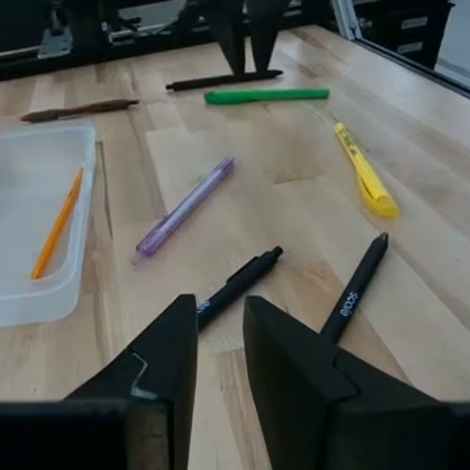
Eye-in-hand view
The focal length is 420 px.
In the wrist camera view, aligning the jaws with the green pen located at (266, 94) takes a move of three inches right and two inches up.
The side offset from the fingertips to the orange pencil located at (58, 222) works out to four inches left.
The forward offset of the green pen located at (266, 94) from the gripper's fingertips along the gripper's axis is seventeen inches.
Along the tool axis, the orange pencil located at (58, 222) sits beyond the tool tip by nine inches.
